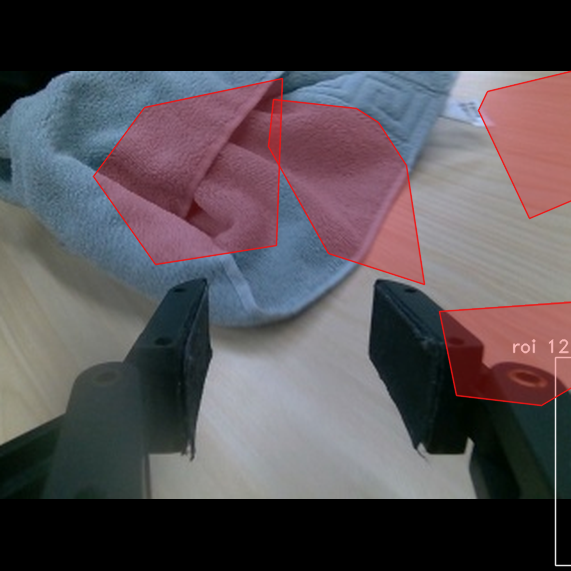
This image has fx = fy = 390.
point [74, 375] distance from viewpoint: 8 inches.
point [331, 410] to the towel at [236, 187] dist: 6 inches.
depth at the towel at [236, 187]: 9 inches.
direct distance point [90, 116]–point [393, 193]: 8 inches.
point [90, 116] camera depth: 9 inches.
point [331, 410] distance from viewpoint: 7 inches.
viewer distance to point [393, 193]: 11 inches.
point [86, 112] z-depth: 9 inches.
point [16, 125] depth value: 9 inches.
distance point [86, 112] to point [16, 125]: 2 inches.
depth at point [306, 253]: 9 inches.
